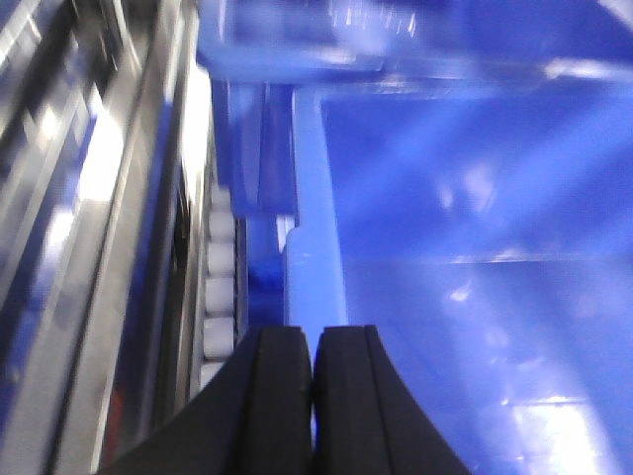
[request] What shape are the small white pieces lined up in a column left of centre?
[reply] roughly square, with rounded corners
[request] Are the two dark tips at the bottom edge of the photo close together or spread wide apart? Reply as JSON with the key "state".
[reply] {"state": "close together"}
[request] What's the distance from my viewpoint to the blue bin at (475, 297)? No need to be exact.
[reply] 412mm
[request] How far from the camera would you say point (369, 424) is? No need to be exact.
[reply] 80mm
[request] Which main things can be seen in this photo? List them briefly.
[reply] blue plastic surfaces, metal rails, small white pieces, black gripper fingers
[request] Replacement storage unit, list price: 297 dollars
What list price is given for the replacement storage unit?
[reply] The list price given is 297 dollars.
